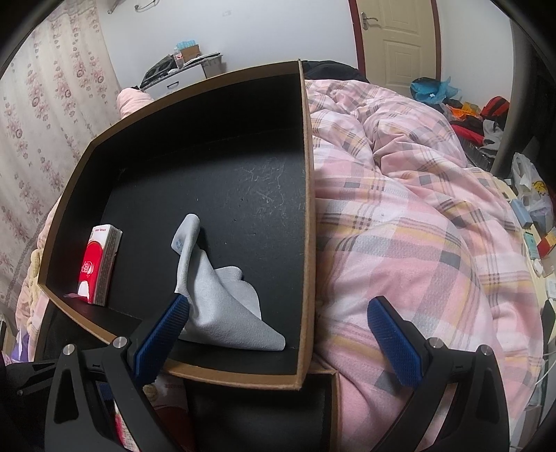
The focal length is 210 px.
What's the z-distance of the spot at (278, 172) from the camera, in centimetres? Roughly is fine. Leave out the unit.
21
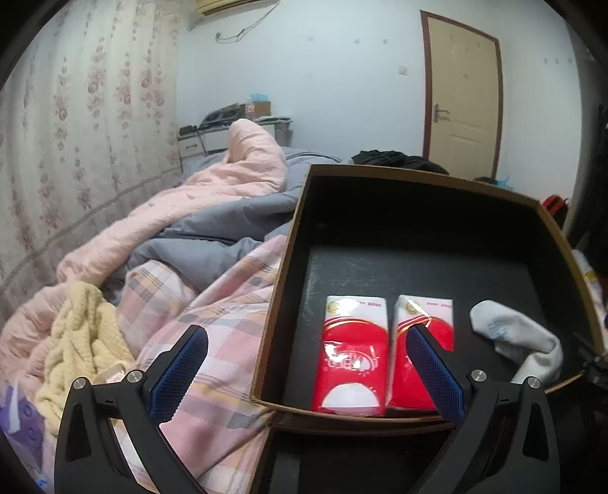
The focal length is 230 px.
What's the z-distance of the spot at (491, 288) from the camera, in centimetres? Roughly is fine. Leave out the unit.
24
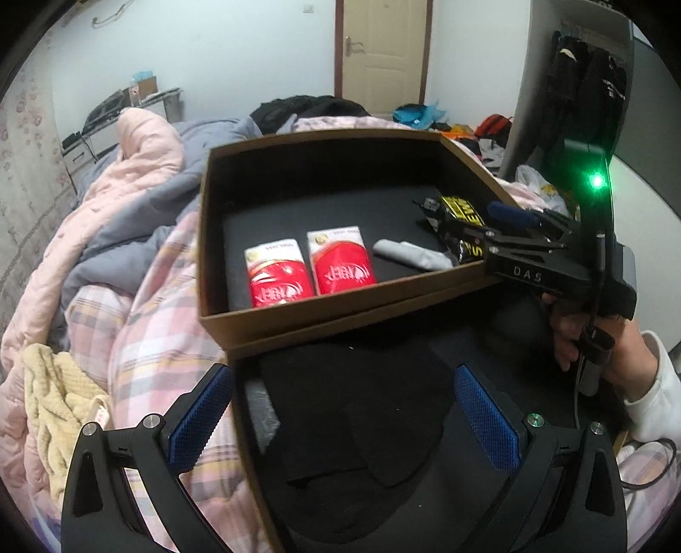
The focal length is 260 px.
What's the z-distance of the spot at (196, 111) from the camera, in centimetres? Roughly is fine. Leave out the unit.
163
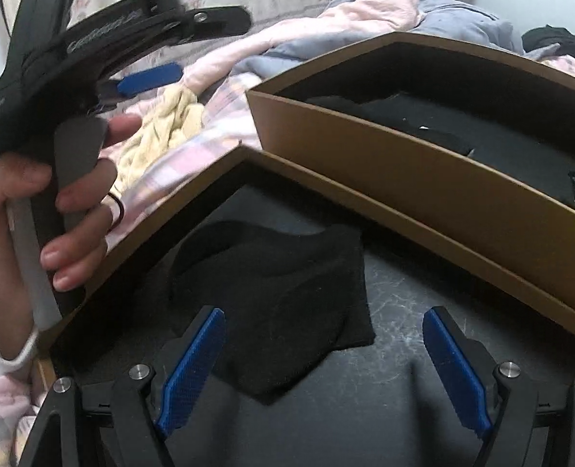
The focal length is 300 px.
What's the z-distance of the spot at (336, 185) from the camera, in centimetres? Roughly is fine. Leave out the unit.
19
